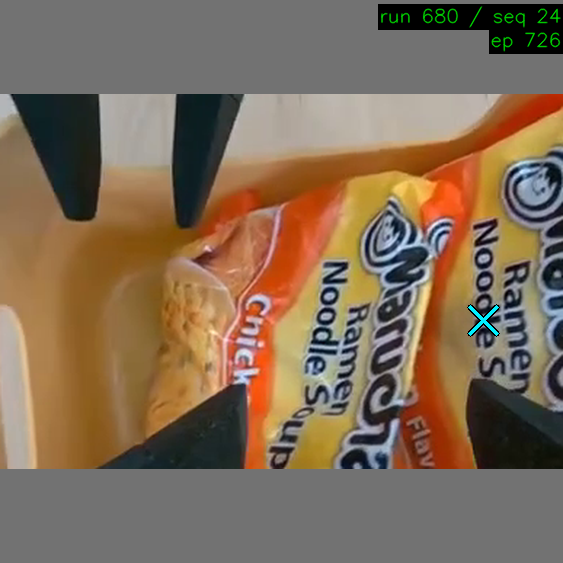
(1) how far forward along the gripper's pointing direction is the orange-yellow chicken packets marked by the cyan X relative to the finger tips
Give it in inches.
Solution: 0.8 inches
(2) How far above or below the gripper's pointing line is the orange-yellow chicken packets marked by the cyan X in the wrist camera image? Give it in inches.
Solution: Up 0.6 inches
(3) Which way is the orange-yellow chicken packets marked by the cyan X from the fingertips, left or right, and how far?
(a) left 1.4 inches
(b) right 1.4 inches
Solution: b
